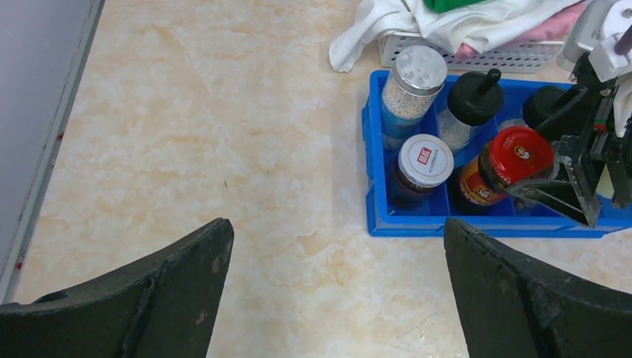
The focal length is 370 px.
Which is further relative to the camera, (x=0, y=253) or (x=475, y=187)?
(x=0, y=253)

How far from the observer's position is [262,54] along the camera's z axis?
56.0 centimetres

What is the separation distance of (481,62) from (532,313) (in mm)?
560

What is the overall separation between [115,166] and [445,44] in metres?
0.451

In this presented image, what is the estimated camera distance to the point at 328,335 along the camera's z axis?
0.427m

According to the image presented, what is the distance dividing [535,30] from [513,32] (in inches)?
2.23

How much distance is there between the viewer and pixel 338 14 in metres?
0.599

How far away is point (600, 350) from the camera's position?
59 mm

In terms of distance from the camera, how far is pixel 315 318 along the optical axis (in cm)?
43.2

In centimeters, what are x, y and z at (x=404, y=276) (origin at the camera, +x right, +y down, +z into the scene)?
(11.2, 12.2, 45.7)

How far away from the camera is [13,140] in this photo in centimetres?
47.7

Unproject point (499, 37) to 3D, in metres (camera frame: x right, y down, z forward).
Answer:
(0.228, -0.176, 0.443)

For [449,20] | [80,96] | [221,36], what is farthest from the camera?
[221,36]

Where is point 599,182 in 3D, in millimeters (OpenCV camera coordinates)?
(222, 3, 274)

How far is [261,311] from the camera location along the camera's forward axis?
0.431 meters

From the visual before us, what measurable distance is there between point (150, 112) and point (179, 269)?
46.6 centimetres

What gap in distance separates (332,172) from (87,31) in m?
0.430

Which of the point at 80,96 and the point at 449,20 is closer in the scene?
the point at 449,20

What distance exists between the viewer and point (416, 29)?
48.3cm

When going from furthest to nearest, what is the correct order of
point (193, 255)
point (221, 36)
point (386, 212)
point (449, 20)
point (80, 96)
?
point (221, 36), point (80, 96), point (449, 20), point (386, 212), point (193, 255)

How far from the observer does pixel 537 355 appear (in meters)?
0.077

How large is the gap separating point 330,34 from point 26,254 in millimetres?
495

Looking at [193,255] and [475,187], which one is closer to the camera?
[193,255]
